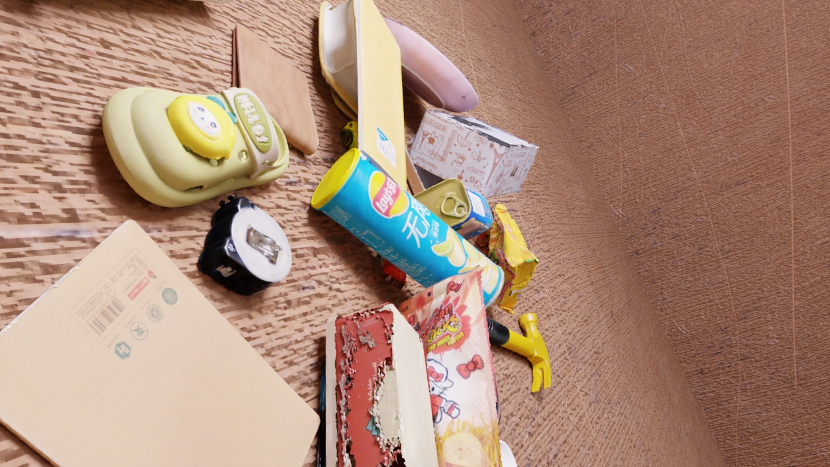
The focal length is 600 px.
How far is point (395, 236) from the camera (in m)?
0.582
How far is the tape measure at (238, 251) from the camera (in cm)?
46.2
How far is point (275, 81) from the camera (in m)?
0.594
